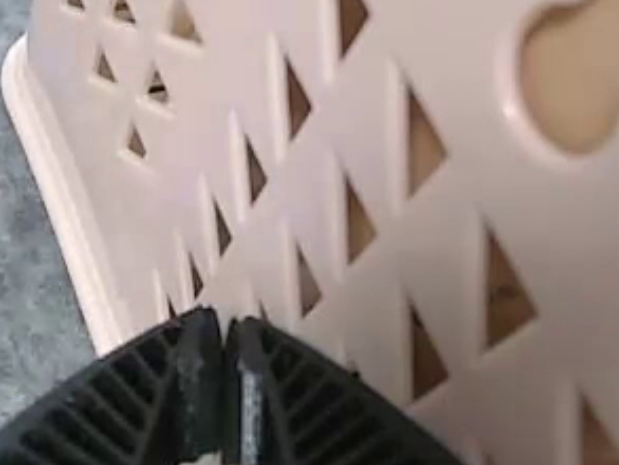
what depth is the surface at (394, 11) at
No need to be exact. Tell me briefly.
Approximately 9 centimeters.
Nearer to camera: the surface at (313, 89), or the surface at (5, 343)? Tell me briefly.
The surface at (313, 89), I think.
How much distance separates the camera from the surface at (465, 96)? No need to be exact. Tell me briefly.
Around 9 centimeters.
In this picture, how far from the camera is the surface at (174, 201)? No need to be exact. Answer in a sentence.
The depth is 15 centimeters.
